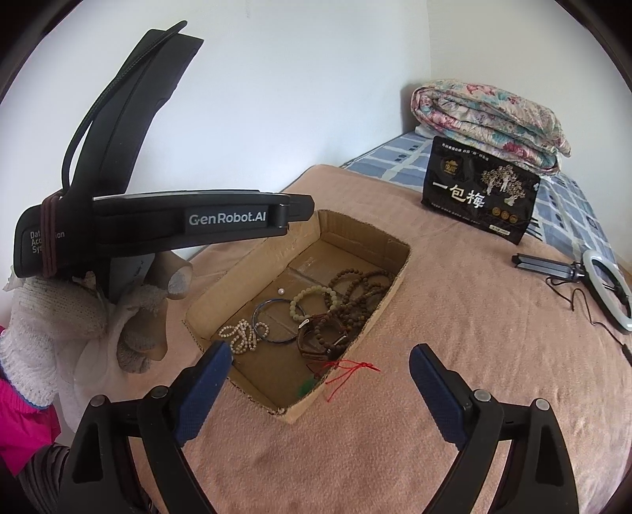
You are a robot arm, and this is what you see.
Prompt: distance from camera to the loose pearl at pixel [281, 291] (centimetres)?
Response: 33.8 centimetres

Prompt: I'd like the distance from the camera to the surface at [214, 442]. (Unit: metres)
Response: 0.208 metres

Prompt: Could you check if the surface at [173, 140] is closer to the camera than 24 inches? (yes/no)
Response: Yes

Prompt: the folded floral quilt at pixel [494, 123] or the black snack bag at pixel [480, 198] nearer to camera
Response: The black snack bag

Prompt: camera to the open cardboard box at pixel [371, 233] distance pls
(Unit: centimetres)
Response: 33.5 centimetres

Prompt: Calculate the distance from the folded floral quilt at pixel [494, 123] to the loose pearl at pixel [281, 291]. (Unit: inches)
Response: 41.5 inches

